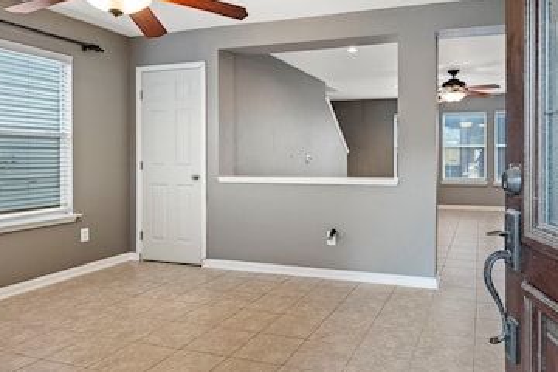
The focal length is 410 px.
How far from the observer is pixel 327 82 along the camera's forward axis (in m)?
7.58

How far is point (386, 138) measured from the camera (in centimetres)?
953

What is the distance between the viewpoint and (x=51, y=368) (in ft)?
8.44

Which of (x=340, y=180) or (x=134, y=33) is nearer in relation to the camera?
(x=340, y=180)

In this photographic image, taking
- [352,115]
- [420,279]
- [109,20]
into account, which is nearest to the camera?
[420,279]

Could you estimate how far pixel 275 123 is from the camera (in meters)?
5.79

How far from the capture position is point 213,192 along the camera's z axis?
4433mm

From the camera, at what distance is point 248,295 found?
3589 mm

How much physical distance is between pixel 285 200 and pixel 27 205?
2240 millimetres

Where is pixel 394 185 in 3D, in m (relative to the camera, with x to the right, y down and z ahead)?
(1.06, -0.01, 3.59)

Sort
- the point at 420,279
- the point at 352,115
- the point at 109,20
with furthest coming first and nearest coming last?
the point at 352,115 > the point at 109,20 > the point at 420,279

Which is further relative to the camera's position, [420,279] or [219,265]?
[219,265]

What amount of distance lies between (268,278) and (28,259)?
2.04 m

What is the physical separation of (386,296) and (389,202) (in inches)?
32.2

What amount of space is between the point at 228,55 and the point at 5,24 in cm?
183

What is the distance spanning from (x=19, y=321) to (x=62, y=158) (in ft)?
5.12

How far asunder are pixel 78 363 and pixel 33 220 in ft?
6.02

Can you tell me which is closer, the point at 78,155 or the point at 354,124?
the point at 78,155

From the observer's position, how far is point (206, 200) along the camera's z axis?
14.6 feet

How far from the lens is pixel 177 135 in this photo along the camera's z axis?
4.55m

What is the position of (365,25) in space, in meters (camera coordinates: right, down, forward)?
(0.80, -1.47, 3.58)

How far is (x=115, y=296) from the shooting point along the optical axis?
372 cm

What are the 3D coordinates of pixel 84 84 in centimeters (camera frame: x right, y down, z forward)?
(-185, -101, 434)
